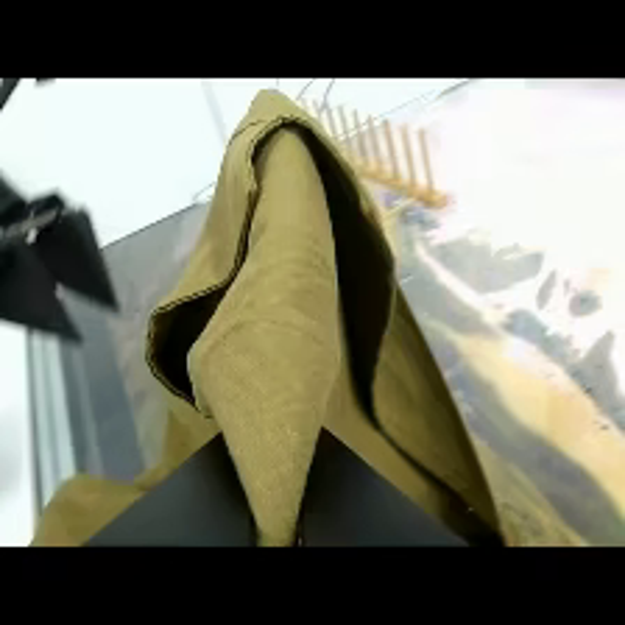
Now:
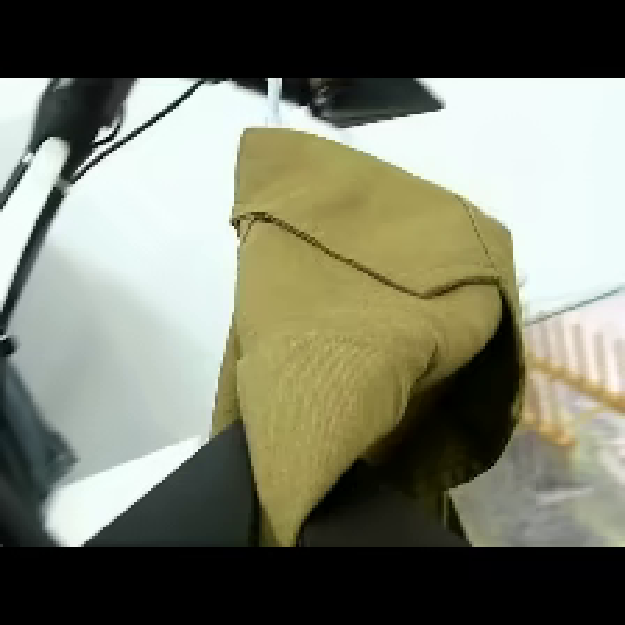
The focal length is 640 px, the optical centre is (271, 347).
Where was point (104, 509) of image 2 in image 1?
out of view
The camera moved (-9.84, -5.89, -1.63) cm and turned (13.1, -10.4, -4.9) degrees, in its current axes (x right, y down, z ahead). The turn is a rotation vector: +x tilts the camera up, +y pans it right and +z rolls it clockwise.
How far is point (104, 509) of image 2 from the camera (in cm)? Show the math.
In image 1: out of view, so can't triangulate
Estimated depth ≈ 109.6 cm
